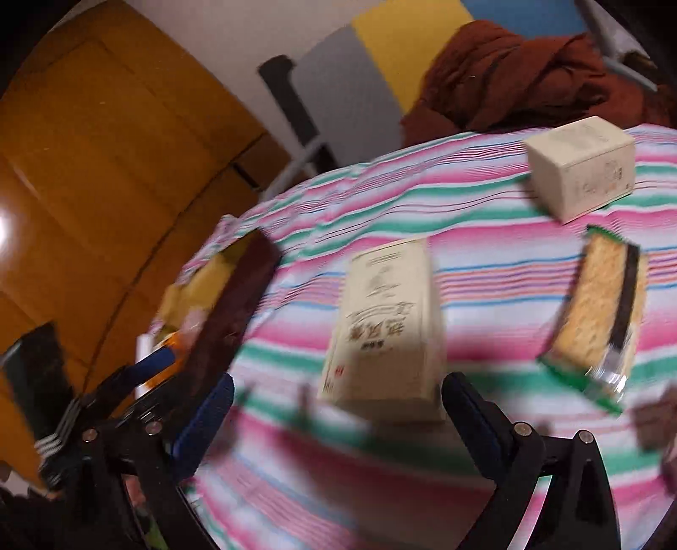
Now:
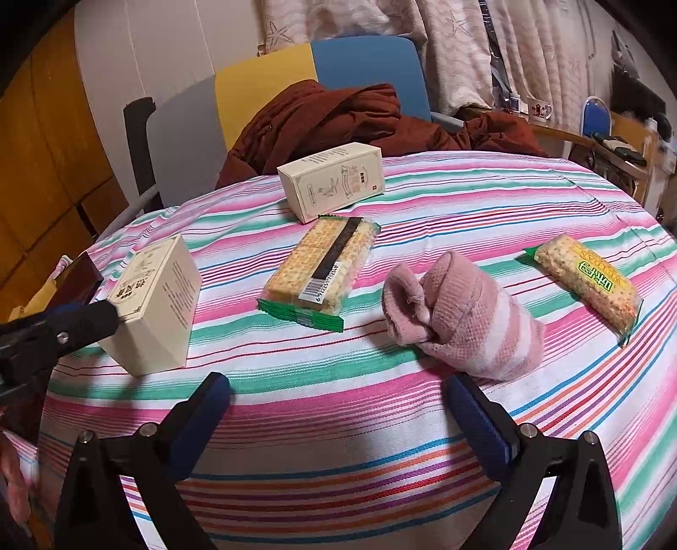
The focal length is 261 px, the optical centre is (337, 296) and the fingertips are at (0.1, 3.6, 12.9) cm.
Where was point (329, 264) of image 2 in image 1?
[623, 324]
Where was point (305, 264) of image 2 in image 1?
[598, 318]
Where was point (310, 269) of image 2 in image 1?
[604, 329]
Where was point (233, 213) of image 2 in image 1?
[455, 186]
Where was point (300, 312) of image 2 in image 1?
[589, 387]
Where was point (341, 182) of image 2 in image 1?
[603, 177]
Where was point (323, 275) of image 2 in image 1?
[619, 341]
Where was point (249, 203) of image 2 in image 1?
[473, 175]
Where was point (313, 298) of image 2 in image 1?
[610, 378]
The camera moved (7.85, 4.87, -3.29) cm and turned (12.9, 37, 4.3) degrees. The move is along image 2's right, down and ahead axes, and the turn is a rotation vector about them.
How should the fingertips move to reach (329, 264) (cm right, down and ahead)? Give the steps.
Same point in image 1: (623, 324)
Lens distortion: large, but it has little effect on this depth
Without the rotation = (623, 324) rotated by (-12.9, -37, -4.3) degrees = (392, 358)
Shift in y = 358 − 264 = 94 px
Pixels from centre = 358 − 296 = 62 px
Depth = (focal length × move down − pixels from centre × move ahead) / shift = (261 × 4.87 − 62 × (-3.29)) / 94 = (1271.07 − (-203.98)) / 94 = 1475.05 / 94 = 15.7 cm
Right of the camera = (x − centre x) × depth / focal length = (329 − 337) × 15.7 / 261 = -0.5 cm
Down from the camera = (y − centre y) × depth / focal length = (264 − 296) × 15.7 / 261 = -1.9 cm
From the fingertips = (right, down, depth) − fingertips = (-0.5, -1.9, 15.7) − (0.1, 3.6, 12.9) = (-0.6, -5.5, 2.8) cm
Is that point where the fingertips would close? no
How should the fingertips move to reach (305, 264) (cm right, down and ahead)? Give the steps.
Same point in image 1: (598, 318)
Lens distortion: large, but it has little effect on this depth
Without the rotation = (598, 318) rotated by (-12.9, -37, -4.3) degrees = (379, 356)
Shift in y = 356 − 264 = 92 px
Pixels from centre = 356 − 296 = 60 px
Depth = (focal length × move down − pixels from centre × move ahead) / shift = (261 × 4.87 − 60 × (-3.29)) / 92 = (1271.07 − (-197.4)) / 92 = 1468.47 / 92 = 16.0 cm
Right of the camera = (x − centre x) × depth / focal length = (305 − 337) × 16.0 / 261 = -2.0 cm
Down from the camera = (y − centre y) × depth / focal length = (264 − 296) × 16.0 / 261 = -2.0 cm
From the fingertips = (right, down, depth) − fingertips = (-2.0, -2.0, 16.0) − (0.1, 3.6, 12.9) = (-2.1, -5.6, 3.1) cm
Is that point where the fingertips would close? no
